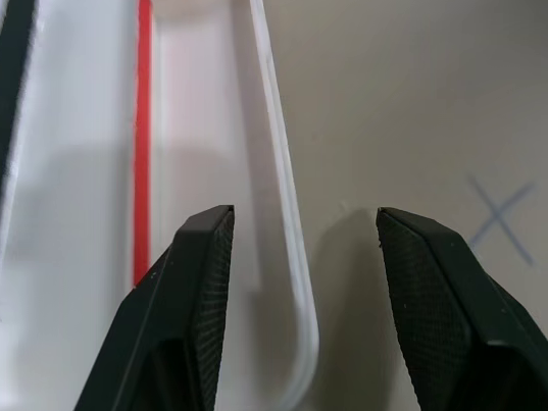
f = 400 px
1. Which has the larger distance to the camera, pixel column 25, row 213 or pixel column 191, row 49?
pixel column 191, row 49
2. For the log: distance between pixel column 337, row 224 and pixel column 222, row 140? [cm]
4.6 cm
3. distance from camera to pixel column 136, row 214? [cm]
11.6 cm
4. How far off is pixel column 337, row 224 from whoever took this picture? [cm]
10.9 cm
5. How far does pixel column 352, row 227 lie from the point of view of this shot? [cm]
10.8 cm
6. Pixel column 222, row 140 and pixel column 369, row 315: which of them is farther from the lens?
pixel column 222, row 140
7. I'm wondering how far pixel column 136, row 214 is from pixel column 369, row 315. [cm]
6.9 cm
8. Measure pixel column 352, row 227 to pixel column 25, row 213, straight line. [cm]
9.7 cm
